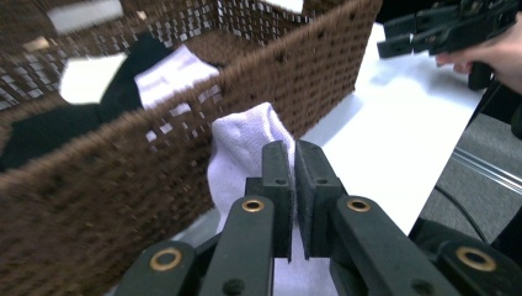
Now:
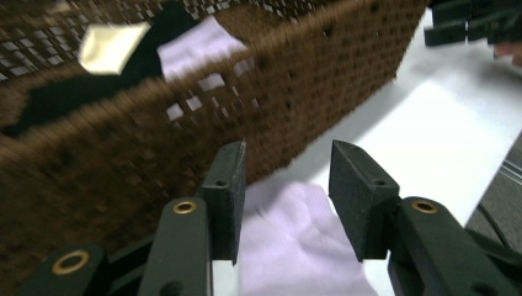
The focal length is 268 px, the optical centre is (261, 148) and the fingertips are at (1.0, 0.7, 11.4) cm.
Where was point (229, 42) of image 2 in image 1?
[200, 69]
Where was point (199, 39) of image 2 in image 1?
[172, 67]
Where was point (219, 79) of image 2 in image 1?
[186, 107]
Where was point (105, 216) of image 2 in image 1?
[93, 231]
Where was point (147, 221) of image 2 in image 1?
[131, 234]
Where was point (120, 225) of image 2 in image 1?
[107, 238]
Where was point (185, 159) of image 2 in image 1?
[162, 176]
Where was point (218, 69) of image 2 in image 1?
[184, 99]
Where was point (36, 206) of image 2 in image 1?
[34, 224]
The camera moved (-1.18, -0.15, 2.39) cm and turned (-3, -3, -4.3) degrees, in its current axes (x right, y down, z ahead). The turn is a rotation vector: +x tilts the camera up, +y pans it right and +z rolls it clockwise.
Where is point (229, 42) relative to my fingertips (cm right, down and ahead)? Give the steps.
Same point in image 1: (200, 69)
Lens distortion: small
With the camera's turn undone = (200, 69) rotated by (3, 3, 4.3) degrees = (220, 50)
Shift in x = 220 - 229 = -9 px, too small to triangulate
Depth by eye ≈ 28.0 cm
Right of the camera = (x - centre x) * depth / focal length = (229 - 261) * 28.0 / 268 = -3.3 cm
Down from the camera = (y - centre y) * depth / focal length = (42 - 148) * 28.0 / 268 = -11.1 cm
Offset = (right, down, depth) - fingertips = (-3.3, -11.1, 28.0) - (1.0, 0.7, 11.4) = (-4.3, -11.8, 16.6) cm
Would the fingertips close on that exact spot? no
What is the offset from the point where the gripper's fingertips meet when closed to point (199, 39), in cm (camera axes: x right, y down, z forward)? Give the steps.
Same point in image 1: (172, 67)
Lens distortion: small
With the camera's turn undone = (172, 67) rotated by (3, 3, 4.3) degrees = (193, 47)
Shift in y = 47 - 39 = 8 px, too small to triangulate
Depth by eye ≈ 26.9 cm
Right of the camera = (x - centre x) * depth / focal length = (199 - 261) * 26.9 / 268 = -6.2 cm
Down from the camera = (y - centre y) * depth / focal length = (39 - 148) * 26.9 / 268 = -10.9 cm
Offset = (right, down, depth) - fingertips = (-6.2, -10.9, 26.9) - (1.0, 0.7, 11.4) = (-7.2, -11.6, 15.5) cm
Would the fingertips close on that exact spot? no
